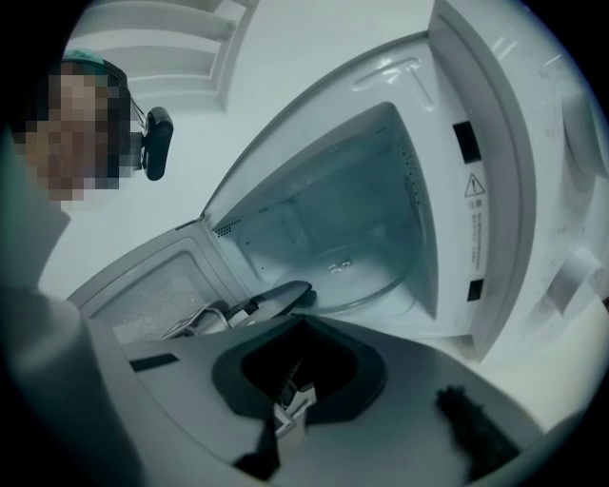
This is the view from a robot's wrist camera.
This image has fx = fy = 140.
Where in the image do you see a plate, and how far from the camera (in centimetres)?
x=381, y=281, 19.3 cm
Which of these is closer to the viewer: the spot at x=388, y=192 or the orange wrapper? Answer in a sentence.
I don't see the orange wrapper anywhere in the frame.
